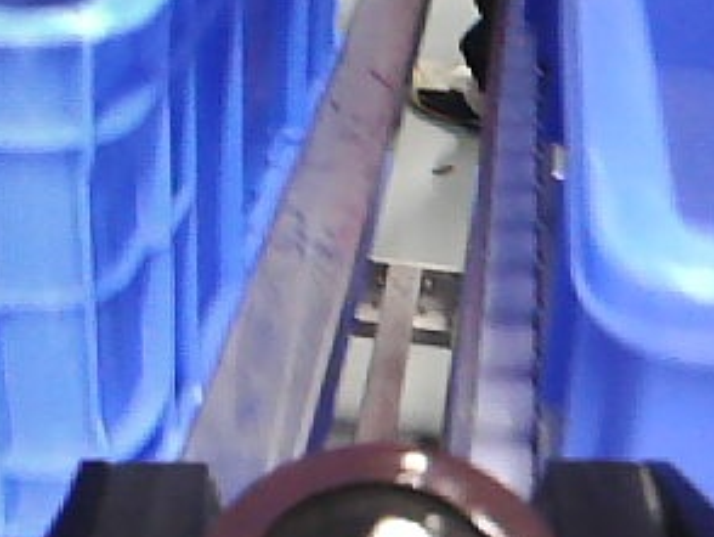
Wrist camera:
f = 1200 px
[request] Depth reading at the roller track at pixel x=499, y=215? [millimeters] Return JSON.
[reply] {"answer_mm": 554}
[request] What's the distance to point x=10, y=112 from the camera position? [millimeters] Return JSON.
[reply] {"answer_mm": 281}
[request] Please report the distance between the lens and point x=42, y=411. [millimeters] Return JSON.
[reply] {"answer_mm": 330}
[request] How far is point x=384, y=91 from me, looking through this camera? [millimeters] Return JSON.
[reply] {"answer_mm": 587}
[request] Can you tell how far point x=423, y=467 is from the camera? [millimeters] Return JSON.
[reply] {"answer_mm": 98}
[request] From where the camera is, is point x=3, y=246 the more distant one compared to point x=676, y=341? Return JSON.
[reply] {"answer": true}
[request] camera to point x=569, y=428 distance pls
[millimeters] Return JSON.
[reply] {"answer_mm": 266}
